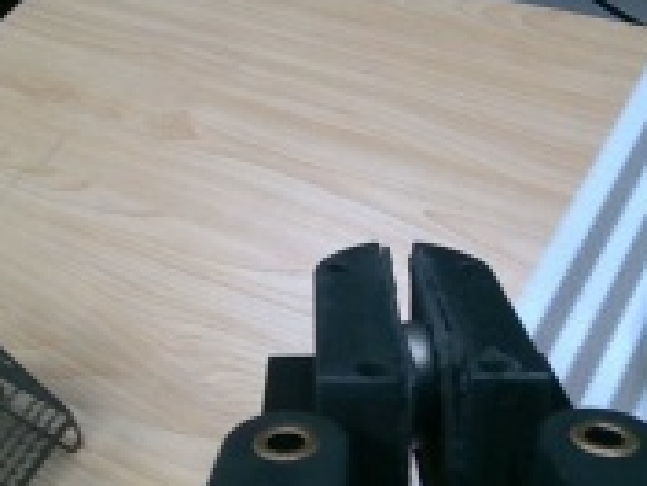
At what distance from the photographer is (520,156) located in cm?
45.7

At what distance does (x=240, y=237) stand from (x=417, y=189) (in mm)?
106

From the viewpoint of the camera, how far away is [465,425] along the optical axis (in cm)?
7.7

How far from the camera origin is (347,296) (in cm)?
9.3

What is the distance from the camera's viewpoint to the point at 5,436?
1.377 ft

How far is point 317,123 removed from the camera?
0.51 meters

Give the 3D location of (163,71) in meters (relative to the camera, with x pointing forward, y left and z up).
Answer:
(0.573, 0.114, 0.122)

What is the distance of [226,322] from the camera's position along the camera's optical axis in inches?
17.11

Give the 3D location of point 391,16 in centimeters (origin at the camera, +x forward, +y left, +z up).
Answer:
(55.3, -4.7, 15.6)

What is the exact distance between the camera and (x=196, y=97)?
1.802 feet

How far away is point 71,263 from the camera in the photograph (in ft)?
1.59

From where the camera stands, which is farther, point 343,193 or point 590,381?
point 343,193

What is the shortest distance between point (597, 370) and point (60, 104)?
411mm

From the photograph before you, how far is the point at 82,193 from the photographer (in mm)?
519

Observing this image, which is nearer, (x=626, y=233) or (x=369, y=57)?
(x=626, y=233)

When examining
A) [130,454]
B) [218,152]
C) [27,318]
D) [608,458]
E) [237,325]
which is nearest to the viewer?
[608,458]

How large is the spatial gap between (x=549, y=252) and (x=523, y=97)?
114 millimetres

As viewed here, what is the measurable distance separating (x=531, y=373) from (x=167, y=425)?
1.155 feet

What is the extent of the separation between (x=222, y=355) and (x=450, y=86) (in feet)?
0.72

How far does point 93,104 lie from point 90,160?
0.181 feet

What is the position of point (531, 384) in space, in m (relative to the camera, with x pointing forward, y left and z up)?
(0.076, -0.020, -0.014)

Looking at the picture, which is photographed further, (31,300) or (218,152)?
(218,152)

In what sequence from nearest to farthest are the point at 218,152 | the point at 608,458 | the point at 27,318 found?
the point at 608,458
the point at 27,318
the point at 218,152
